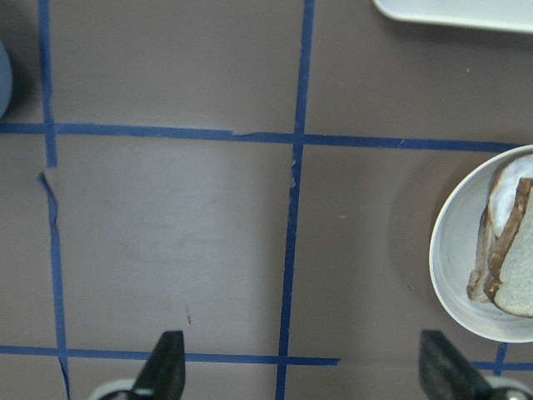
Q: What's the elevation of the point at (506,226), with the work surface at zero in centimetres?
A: Approximately 3.0 cm.
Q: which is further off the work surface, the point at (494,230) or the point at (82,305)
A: The point at (494,230).
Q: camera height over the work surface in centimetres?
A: Approximately 38.0 cm.
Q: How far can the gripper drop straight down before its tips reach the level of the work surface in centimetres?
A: Approximately 23.6 cm.
